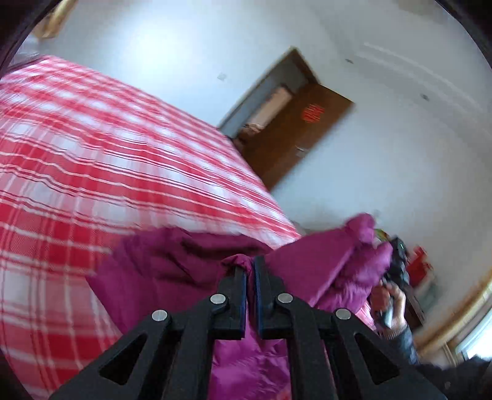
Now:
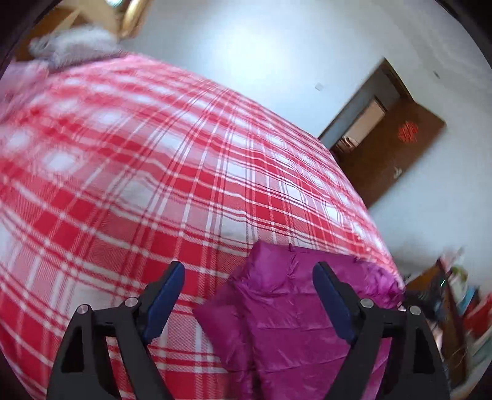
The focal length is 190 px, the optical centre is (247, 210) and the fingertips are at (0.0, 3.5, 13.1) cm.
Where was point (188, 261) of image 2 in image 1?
[80, 241]
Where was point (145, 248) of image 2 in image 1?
[48, 235]
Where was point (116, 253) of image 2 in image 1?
[29, 242]
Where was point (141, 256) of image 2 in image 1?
[46, 242]
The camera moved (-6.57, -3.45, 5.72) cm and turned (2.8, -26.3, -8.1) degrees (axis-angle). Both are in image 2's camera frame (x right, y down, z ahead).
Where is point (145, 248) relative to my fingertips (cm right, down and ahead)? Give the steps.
Same point in image 1: (48, 235)
Lens distortion: too large to triangulate
Depth by eye ≈ 20.4 cm
Right of the camera ≈ -12.4 cm
Down from the camera ≈ 4.6 cm
From the fingertips = (right, down, depth) - fingertips = (-12.4, 4.6, 20.4) - (0.0, 3.5, 13.1) = (-12.4, 1.1, 7.3) cm
If I closed now, would that point be between the fingertips? no
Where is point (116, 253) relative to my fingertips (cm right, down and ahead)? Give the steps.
Same point in image 1: (29, 242)
Lens distortion: too large to triangulate
Depth by eye ≈ 17.7 cm
Right of the camera ≈ -15.2 cm
Down from the camera ≈ 4.9 cm
From the fingertips = (right, down, depth) - fingertips = (-15.2, 4.9, 17.7) - (0.0, 3.5, 13.1) = (-15.2, 1.4, 4.6) cm
If I closed now, would that point be between the fingertips? no
